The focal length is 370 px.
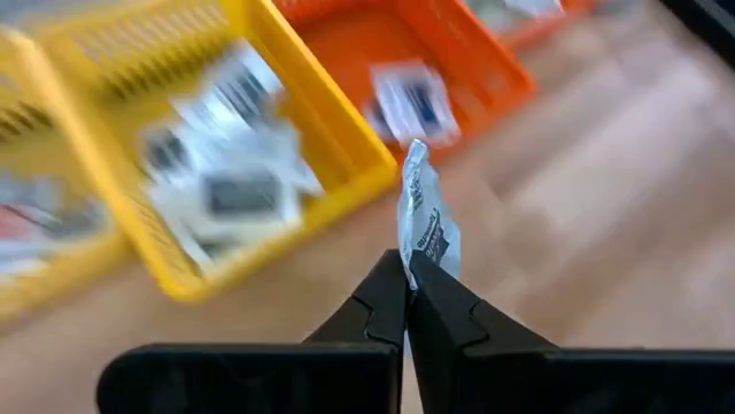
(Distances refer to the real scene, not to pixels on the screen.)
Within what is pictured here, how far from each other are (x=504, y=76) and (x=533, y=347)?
213 millimetres

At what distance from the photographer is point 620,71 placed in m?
0.338

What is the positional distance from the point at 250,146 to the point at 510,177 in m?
0.179

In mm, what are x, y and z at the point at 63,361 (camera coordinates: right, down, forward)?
(-143, 71, 172)

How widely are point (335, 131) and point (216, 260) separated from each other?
0.295ft

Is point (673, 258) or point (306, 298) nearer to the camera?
point (306, 298)

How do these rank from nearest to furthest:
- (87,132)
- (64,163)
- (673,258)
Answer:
(87,132) < (64,163) < (673,258)

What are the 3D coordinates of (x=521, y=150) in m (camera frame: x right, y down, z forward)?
(0.114, -0.045, 0.278)

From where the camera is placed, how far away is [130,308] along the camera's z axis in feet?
0.608

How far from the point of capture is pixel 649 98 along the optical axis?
332 millimetres

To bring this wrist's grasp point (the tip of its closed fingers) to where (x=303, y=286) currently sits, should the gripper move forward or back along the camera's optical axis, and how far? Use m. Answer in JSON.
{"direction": "forward", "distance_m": 0.098}

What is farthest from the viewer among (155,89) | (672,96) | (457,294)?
(672,96)

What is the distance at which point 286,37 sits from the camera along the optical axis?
0.648 feet

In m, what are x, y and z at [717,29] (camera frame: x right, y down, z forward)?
(0.355, -0.185, 0.378)

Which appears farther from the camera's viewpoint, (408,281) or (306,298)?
(306,298)

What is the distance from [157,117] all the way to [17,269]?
0.103 meters

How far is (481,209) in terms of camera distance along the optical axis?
25.0 centimetres

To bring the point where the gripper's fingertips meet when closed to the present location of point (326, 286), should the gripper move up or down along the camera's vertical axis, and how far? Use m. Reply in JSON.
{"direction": "down", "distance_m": 0.024}

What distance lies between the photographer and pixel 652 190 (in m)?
0.291

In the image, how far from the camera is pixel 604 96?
1.053 feet

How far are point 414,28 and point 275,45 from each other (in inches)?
4.48

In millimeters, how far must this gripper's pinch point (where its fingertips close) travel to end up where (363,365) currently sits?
76

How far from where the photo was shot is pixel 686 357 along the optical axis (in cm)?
3.5

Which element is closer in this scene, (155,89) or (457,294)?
(457,294)

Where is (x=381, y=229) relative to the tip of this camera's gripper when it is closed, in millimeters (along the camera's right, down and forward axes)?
(-3, -7, 121)

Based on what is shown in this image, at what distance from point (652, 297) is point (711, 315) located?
4.6cm

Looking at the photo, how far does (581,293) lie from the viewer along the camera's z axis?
0.794 ft
